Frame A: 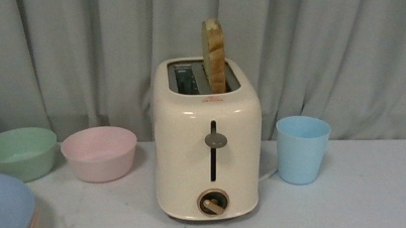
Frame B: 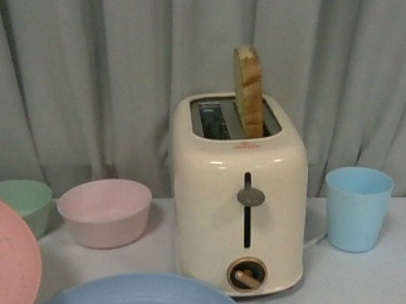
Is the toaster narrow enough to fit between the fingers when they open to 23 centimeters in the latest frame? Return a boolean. True
